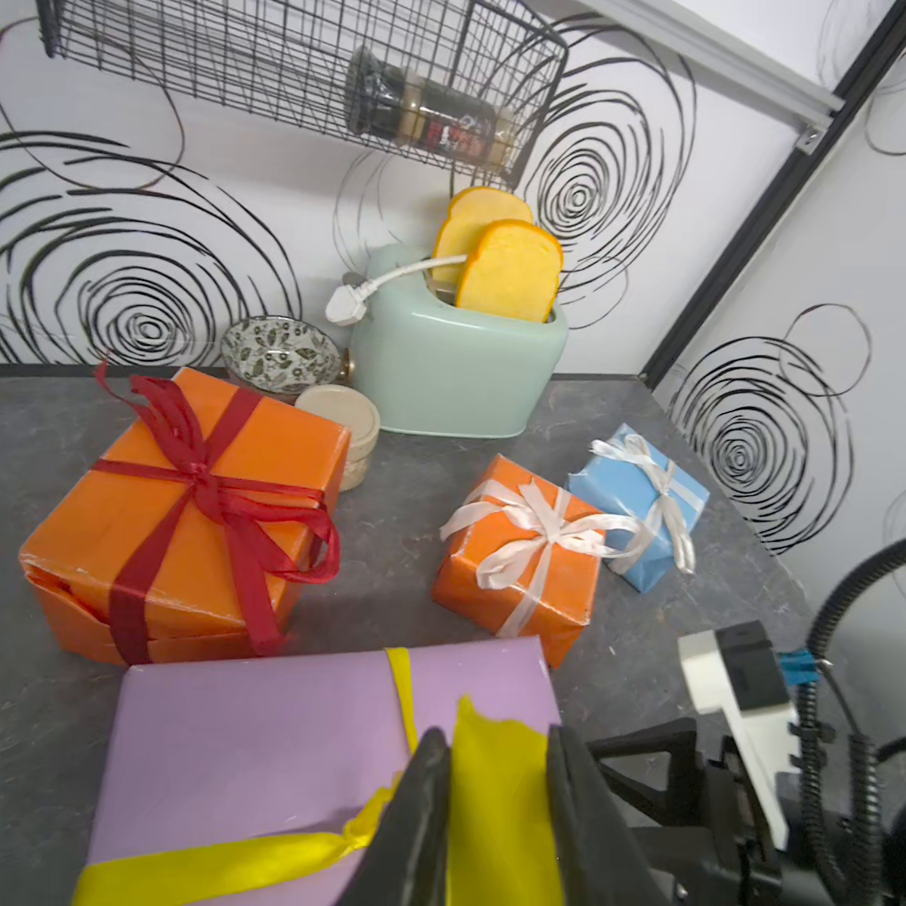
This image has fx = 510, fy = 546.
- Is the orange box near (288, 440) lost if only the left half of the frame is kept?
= no
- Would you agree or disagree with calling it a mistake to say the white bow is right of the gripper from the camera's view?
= disagree
